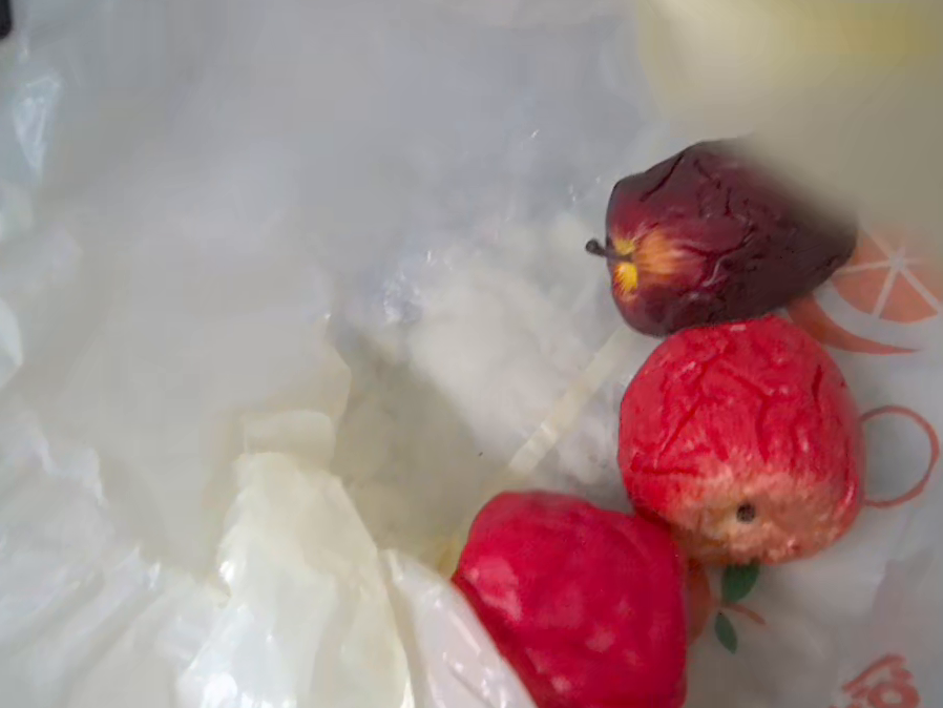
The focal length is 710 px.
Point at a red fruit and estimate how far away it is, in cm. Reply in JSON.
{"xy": [569, 577], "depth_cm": 18.6}
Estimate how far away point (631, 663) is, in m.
0.18
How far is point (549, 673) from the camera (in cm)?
18.1
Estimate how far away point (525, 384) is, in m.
0.27
